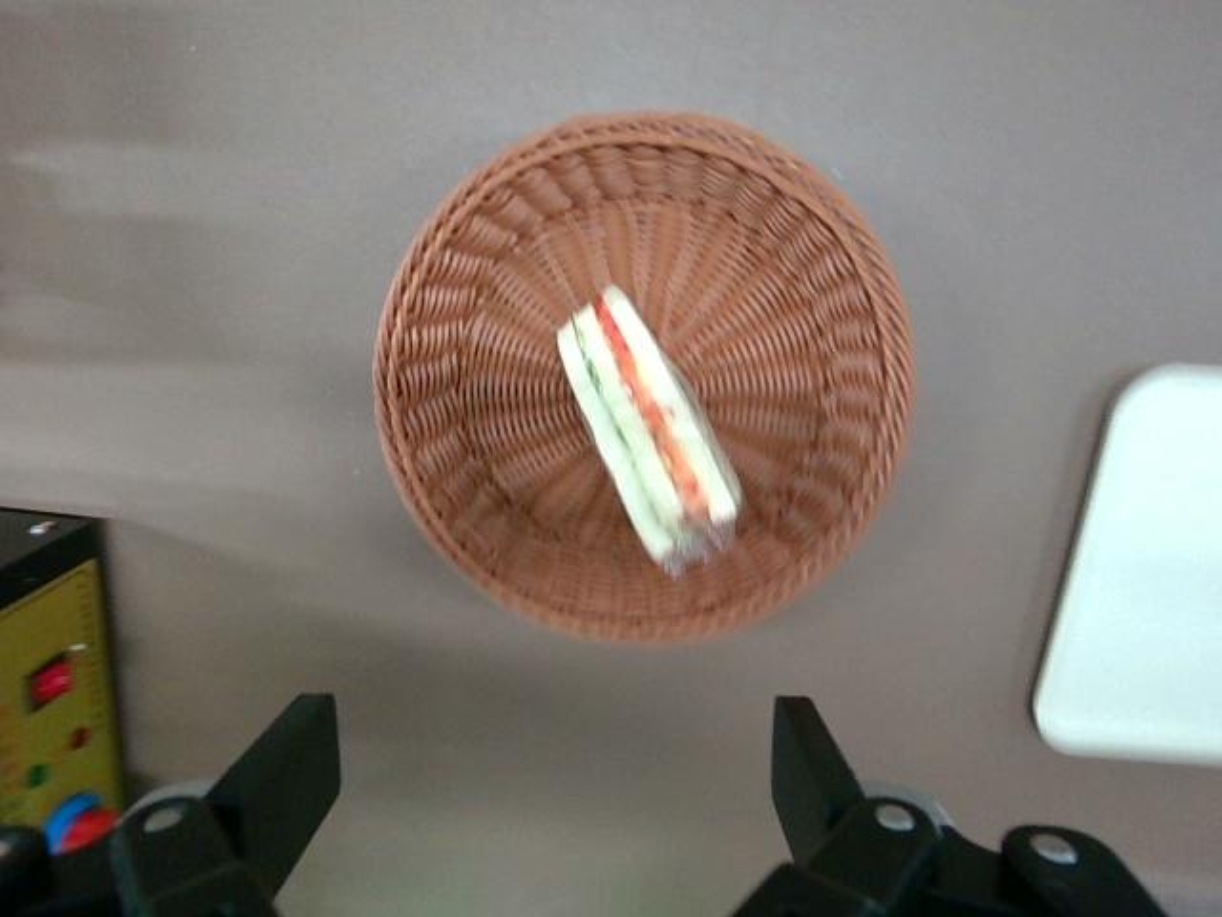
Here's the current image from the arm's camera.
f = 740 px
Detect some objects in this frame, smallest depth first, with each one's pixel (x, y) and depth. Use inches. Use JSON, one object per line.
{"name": "wrapped sandwich", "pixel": [678, 491], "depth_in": 13.8}
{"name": "brown wicker basket", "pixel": [776, 298], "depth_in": 16.7}
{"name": "yellow black control box", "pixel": [60, 738], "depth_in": 18.2}
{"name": "white tray", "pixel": [1133, 667], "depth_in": 19.7}

